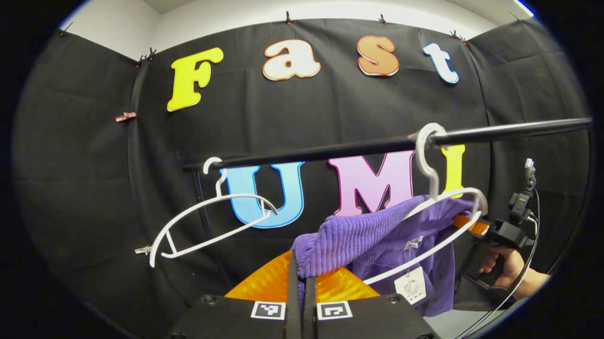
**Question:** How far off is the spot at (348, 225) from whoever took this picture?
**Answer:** Close to 12.4 cm.

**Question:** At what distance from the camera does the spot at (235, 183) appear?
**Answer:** Maybe 70.1 cm.

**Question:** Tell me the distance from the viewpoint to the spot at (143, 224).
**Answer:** Roughly 67.7 cm from the viewpoint.

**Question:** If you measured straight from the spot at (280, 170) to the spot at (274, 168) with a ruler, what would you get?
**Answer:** approx 2.8 cm

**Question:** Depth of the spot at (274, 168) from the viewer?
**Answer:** Roughly 69.8 cm from the viewpoint.

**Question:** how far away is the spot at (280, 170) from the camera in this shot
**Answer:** Depth: 69.0 cm.

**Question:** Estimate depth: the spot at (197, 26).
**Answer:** Somewhere near 71.1 cm.

